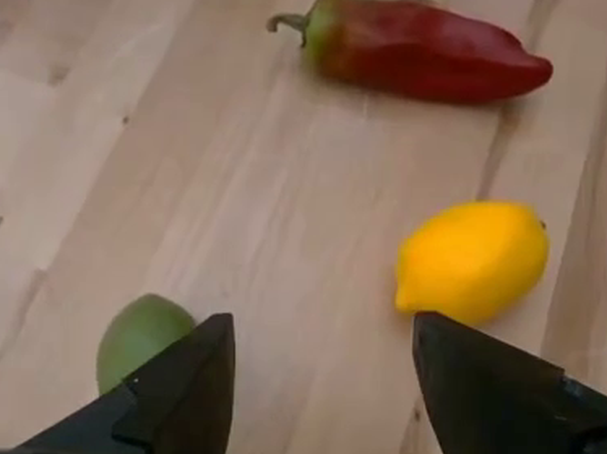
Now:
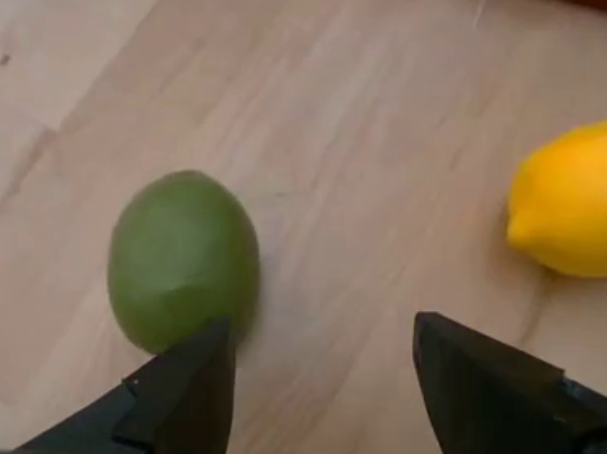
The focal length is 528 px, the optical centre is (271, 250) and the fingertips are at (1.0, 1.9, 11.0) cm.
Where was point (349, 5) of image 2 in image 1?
[259, 134]
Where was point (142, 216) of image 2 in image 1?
[119, 337]
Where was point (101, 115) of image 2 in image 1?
[78, 253]
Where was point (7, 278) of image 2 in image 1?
[23, 394]
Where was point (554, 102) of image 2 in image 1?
[430, 185]
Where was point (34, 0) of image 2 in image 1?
[15, 169]
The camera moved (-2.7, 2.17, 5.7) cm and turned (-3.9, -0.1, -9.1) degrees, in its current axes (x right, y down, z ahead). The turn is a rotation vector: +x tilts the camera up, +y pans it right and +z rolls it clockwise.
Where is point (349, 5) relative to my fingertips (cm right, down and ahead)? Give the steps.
In image 1: (259, 134)
Lens distortion: small
Without the rotation = (259, 134) rotated by (3.9, 0.1, 9.1) degrees = (281, 95)
Parallax in y = 95 - 5 = 90 px
Pixels from centre = 95 - 250 = -155 px
Depth = (focal length * move down - pixels from centre * move ahead) / parallax = (528 * 2.17 - (-155) * 5.7) / 90 = (1145.76 - (-883.5)) / 90 = 2029.26 / 90 = 22.5 cm
Right of the camera = (x - centre x) * depth / focal length = (349 - 271) * 22.5 / 528 = 3.3 cm
Down from the camera = (y - centre y) * depth / focal length = (5 - 250) * 22.5 / 528 = -10.4 cm
Offset = (right, down, depth) - fingertips = (3.3, -10.4, 22.5) - (1.0, 1.9, 11.0) = (2.3, -12.3, 11.5) cm
Between the fingers? no
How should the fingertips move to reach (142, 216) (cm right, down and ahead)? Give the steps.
In image 1: (119, 337)
Lens distortion: small
Without the rotation = (119, 337) rotated by (3.9, 0.1, 9.1) degrees = (112, 276)
Parallax in y = 276 - 216 = 60 px
Pixels from centre = 276 - 250 = 26 px
Depth = (focal length * move down - pixels from centre * move ahead) / parallax = (528 * 2.17 - 26 * 5.7) / 60 = (1145.76 - 148.2) / 60 = 997.56 / 60 = 16.6 cm
Right of the camera = (x - centre x) * depth / focal length = (142 - 271) * 16.6 / 528 = -4.1 cm
Down from the camera = (y - centre y) * depth / focal length = (216 - 250) * 16.6 / 528 = -1.1 cm
Offset = (right, down, depth) - fingertips = (-4.1, -1.1, 16.6) - (1.0, 1.9, 11.0) = (-5.1, -3.0, 5.6) cm
Between the fingers? no
